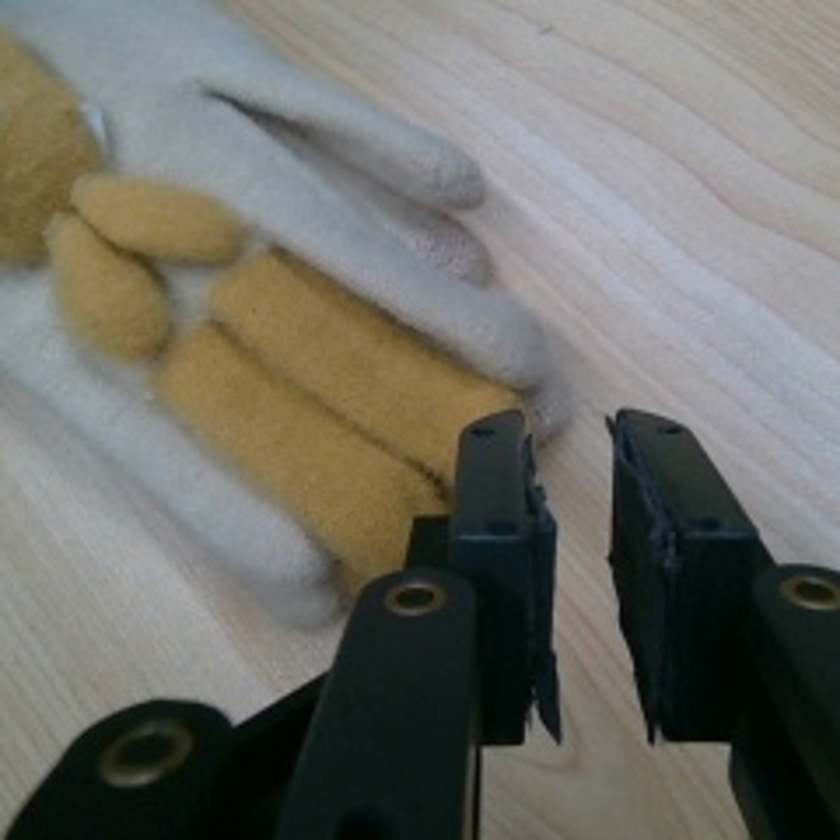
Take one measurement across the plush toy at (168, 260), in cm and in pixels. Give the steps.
True size ≈ 8.5 cm
Endpoints: (47, 402), (321, 83)
Apparent size = √((321 - 47)² + (402 - 83)²) = 421 px
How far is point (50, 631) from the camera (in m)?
0.160
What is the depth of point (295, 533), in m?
0.144
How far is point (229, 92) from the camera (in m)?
0.157
